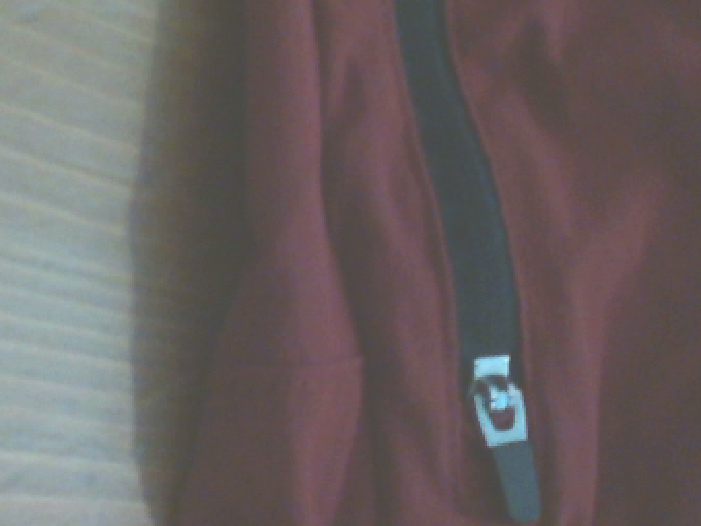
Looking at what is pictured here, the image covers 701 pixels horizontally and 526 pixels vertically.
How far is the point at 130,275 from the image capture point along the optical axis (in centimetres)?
13.9

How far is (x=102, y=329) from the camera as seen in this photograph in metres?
0.136

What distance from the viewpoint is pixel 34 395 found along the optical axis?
0.129 m

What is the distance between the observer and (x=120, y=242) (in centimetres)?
13.8
